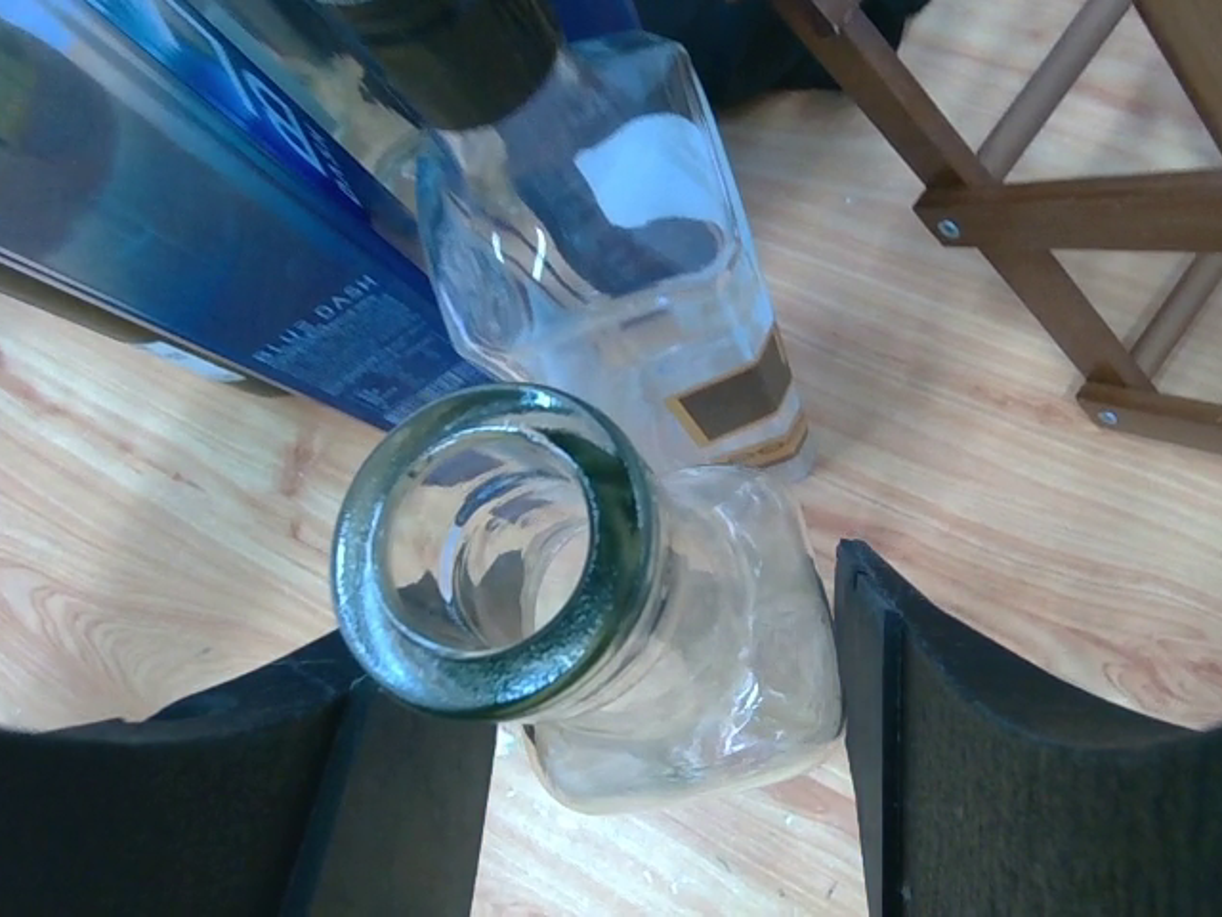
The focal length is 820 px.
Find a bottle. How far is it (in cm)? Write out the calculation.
Pixel: (592, 262)
Endpoints: (435, 286), (730, 176)
Size in the image = √((730 - 435)² + (286 - 176)²) = 315 px
True size ≈ 6.3 cm
Depth = focal length × true size / size in the image = 820 × 6.3 / 315 = 16.4 cm
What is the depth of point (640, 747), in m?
0.119
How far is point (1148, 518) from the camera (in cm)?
31.0
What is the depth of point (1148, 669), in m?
0.298
